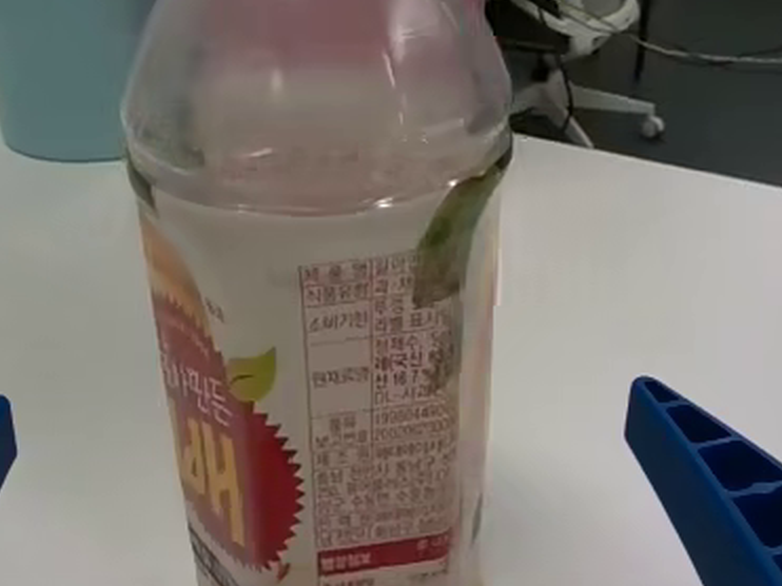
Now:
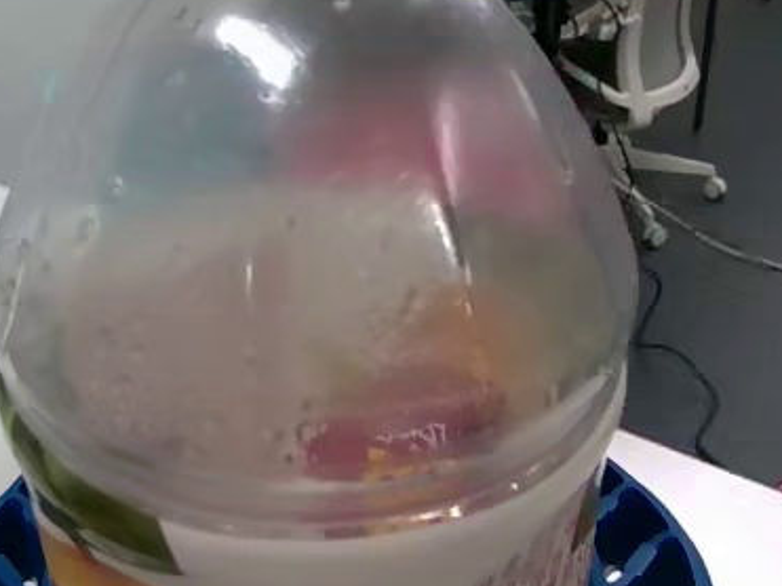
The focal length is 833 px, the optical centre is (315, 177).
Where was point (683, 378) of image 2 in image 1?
hidden
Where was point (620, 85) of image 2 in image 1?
[561, 12]
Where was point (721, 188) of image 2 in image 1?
[659, 127]
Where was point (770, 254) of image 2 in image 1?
hidden
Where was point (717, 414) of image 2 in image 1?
hidden
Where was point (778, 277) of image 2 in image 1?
hidden
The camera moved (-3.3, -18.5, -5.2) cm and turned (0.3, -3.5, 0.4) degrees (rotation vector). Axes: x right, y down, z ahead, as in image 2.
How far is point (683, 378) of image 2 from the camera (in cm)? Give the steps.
In image 1: hidden, so can't triangulate
Estimated depth ≈ 177.0 cm
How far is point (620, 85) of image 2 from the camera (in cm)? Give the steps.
In image 1: (561, 12)
Lens distortion: small
Without the rotation = (561, 12) rotated by (-0.3, 3.5, -0.4) degrees = (616, 11)
Parallax in y = 11 - 85 = -74 px
Pixels from centre = 11 - 177 = -166 px
Depth = (focal length * move down - pixels from centre * move ahead) / parallax = (833 * (-18.5) - (-166) * (-5.2)) / (-74) = (-15410.5 - 863.2) / (-74) = -16273.7 / (-74) = 219.9 cm
